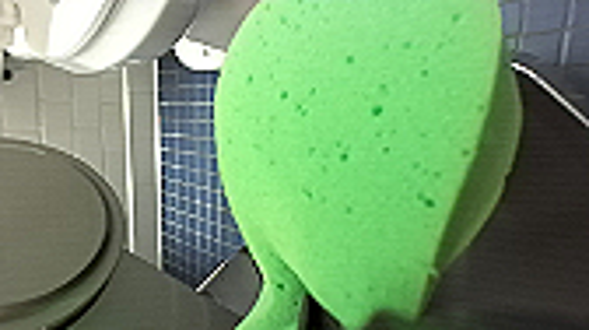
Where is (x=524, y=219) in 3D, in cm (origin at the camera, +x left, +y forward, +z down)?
(-20.1, 25.7, 4.4)

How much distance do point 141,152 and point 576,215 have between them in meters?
1.149

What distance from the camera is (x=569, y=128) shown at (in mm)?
244

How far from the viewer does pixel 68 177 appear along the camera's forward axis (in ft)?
0.713

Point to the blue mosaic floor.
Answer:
[187,194]

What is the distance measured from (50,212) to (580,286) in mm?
393

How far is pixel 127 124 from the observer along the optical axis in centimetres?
105.6

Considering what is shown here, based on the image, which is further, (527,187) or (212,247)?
(212,247)

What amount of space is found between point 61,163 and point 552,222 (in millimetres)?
384

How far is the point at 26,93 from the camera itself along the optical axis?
2.741ft

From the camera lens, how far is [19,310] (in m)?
0.164

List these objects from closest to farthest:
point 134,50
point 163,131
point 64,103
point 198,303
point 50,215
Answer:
point 50,215 → point 198,303 → point 134,50 → point 64,103 → point 163,131

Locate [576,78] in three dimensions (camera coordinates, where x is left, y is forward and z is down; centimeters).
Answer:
(-43.2, 45.1, -13.2)

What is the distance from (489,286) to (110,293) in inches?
12.32

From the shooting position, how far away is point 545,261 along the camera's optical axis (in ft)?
0.823

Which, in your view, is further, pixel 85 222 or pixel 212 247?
pixel 212 247

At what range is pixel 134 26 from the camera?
16.28 inches

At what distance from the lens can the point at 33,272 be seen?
6.84 inches
